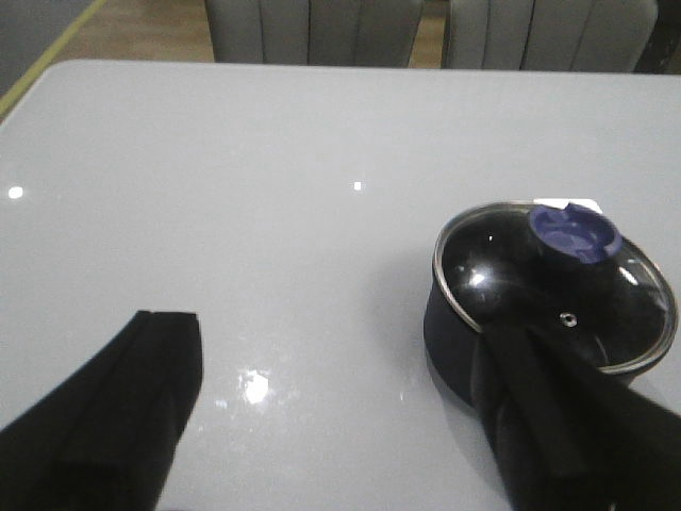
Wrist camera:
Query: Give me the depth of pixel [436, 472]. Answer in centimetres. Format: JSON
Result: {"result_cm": 36.7}
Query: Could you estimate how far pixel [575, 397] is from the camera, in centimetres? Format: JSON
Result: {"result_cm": 8.3}
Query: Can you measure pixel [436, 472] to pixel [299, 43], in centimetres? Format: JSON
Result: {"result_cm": 110.7}
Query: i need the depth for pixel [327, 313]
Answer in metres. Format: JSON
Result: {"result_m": 0.466}
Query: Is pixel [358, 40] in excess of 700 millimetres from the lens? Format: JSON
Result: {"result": true}
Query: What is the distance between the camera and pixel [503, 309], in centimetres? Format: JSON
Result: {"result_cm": 35.9}
